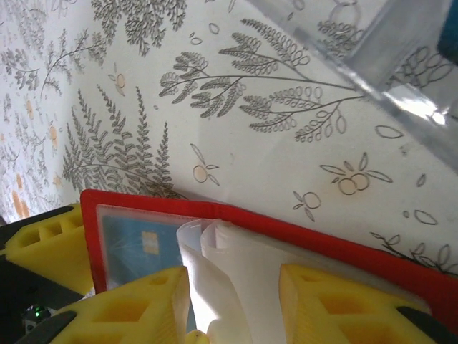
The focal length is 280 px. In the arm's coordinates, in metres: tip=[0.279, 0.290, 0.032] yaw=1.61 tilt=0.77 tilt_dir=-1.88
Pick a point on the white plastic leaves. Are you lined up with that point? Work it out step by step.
White plastic leaves: pixel (215, 251)
Spot straight below the gripper: (258, 262)
Error right in the picture ≈ -0.019 m
Error up in the picture ≈ 0.000 m
Picture right, in the arm's axes = (cos(yaw), sin(yaw)) = (cos(1.61), sin(1.61)) = (-0.039, 0.999)
Picture up, in the arm's axes = (-sin(yaw), cos(yaw)) = (-0.999, -0.039)
Move = error right × picture right + error up × picture up = -0.019 × (-0.039, 0.999) + 0.000 × (-0.999, -0.039) = (0.001, -0.019) m
New position = tip + move = (0.279, 0.290) + (0.001, -0.019) = (0.280, 0.271) m
Length of the move = √(0.001² + (-0.019)²) = 0.019 m
Lined up (within 0.02 m)? 0.019 < 0.02, so yes
